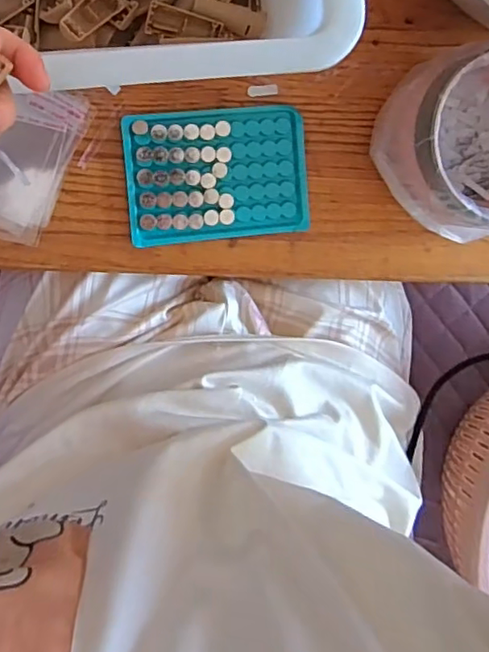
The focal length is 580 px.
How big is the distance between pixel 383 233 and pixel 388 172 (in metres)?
0.053

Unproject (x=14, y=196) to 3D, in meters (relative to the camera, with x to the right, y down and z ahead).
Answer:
(-0.164, -0.095, 0.392)

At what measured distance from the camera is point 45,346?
1.467 feet

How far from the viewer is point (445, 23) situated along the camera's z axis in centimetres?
40.6

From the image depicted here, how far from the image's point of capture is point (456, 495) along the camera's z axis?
1.749ft

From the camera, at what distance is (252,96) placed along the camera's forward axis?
15.87 inches

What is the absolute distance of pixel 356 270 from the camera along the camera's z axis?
461 millimetres

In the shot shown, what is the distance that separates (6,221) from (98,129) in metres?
0.093

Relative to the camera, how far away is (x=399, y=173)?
0.412 metres

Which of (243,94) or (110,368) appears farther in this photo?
(110,368)

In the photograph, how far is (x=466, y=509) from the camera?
0.508m

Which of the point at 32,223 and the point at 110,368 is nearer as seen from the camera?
the point at 32,223

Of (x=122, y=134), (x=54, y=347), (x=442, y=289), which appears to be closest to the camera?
(x=122, y=134)

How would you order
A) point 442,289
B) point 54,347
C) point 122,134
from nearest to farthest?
1. point 122,134
2. point 54,347
3. point 442,289

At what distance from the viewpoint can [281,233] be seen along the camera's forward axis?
0.437 m

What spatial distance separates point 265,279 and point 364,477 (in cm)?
15.7

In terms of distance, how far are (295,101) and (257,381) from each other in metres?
0.204

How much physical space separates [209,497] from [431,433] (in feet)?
1.076

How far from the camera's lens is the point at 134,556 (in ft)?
1.001

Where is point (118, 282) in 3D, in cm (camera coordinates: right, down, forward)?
(-9.8, -3.9, 44.5)

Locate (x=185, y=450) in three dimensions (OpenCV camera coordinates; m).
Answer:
(-0.036, 0.065, 0.371)

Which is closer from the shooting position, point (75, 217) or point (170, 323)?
point (75, 217)

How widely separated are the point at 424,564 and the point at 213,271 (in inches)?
8.58
